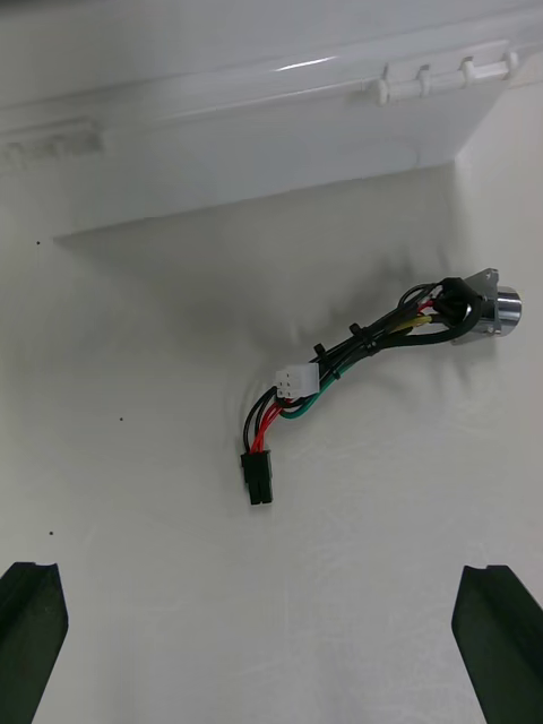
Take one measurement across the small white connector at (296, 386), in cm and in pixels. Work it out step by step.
True span: about 1.6 cm
Edges: (294, 364), (298, 399)
Apparent span = sqrt((298 - 294)^2 + (399 - 364)^2) = 35 px
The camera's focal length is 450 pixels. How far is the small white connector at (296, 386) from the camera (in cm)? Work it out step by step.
Distance from the camera = focal length * true span / apparent span = 450 * 1.6 / 35 = 20.6 cm
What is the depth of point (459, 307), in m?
0.210
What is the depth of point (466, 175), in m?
0.250
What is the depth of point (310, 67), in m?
0.147
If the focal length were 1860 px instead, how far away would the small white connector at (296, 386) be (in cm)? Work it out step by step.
Distance from the camera = focal length * true span / apparent span = 1860 * 1.6 / 35 = 85.0 cm
